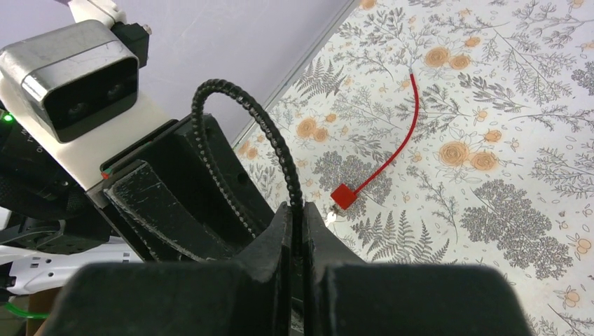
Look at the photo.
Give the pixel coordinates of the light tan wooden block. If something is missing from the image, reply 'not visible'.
not visible

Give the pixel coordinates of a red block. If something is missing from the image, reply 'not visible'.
(x=343, y=195)

